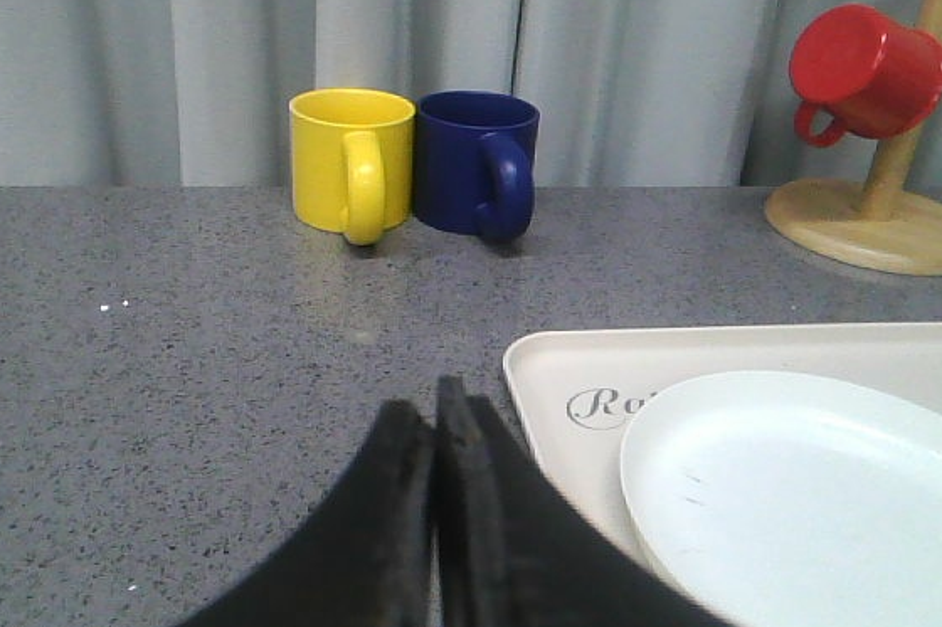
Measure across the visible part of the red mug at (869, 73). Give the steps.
Real size ≈ 8.6 cm
Edge pixels: (863, 5), (875, 138)
Apparent size = √((875 - 863)² + (138 - 5)²) = 134 px
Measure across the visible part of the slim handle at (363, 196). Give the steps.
Real size ≈ 7.4 cm
Edge pixels: (363, 131), (363, 244)
Apparent size = 244 - 131 = 113 px
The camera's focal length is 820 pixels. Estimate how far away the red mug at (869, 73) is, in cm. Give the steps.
Depth = focal length × real size / apparent size = 820 × 8.6 / 134 = 52.6 cm
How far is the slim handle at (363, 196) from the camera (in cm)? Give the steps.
Depth = focal length × real size / apparent size = 820 × 7.4 / 113 = 53.7 cm
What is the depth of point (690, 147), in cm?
67.9
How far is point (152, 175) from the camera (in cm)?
67.1
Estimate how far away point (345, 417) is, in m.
0.398
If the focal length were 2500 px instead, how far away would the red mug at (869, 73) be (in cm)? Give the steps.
Depth = focal length × real size / apparent size = 2500 × 8.6 / 134 = 160.4 cm
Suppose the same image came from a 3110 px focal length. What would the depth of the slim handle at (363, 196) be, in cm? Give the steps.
Depth = focal length × real size / apparent size = 3110 × 7.4 / 113 = 203.7 cm
